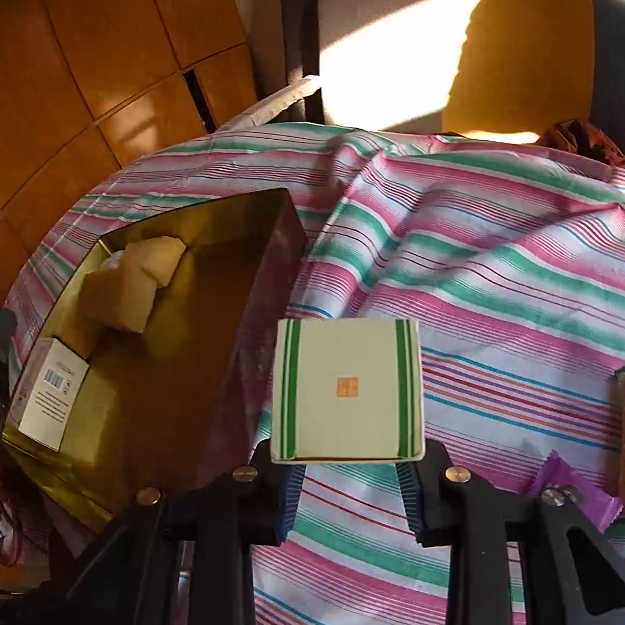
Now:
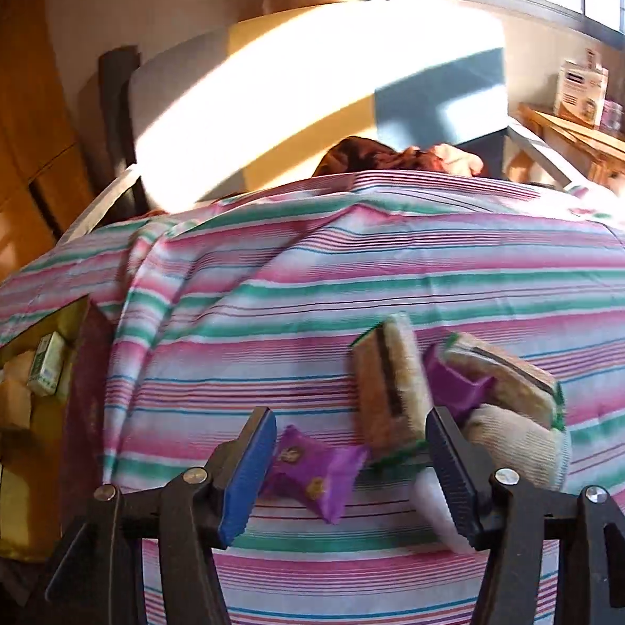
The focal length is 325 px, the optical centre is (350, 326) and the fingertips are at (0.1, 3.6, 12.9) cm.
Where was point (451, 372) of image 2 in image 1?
out of view
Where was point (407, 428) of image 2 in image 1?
out of view
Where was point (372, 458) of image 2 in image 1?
[623, 513]
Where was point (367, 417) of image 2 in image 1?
out of view
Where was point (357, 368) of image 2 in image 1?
[623, 402]
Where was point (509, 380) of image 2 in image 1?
out of view
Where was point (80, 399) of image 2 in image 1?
[245, 321]
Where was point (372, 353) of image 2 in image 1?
out of view
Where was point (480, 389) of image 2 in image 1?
out of view
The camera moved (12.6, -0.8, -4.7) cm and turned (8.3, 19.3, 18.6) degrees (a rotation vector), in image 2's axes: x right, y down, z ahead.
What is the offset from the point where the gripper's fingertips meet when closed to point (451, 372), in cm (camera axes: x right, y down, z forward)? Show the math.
In image 1: out of view, so can't triangulate
Depth ~ 20.5 cm
Right of the camera ~ 6.6 cm
Down from the camera ~ 3.0 cm
From the fingertips = (right, down, depth) - fingertips = (6.6, 3.0, 20.5) - (0.1, 3.6, 12.9) = (6.5, -0.6, 7.6) cm
Would the fingertips close on that exact spot? no
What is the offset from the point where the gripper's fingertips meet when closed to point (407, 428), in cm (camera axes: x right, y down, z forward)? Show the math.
In image 1: out of view, so can't triangulate
Depth ~ 18.4 cm
Right of the camera ~ 3.4 cm
Down from the camera ~ 6.0 cm
From the fingertips = (right, down, depth) - fingertips = (3.4, 6.0, 18.4) - (0.1, 3.6, 12.9) = (3.3, 2.4, 5.5) cm
Would the fingertips close on that exact spot? no
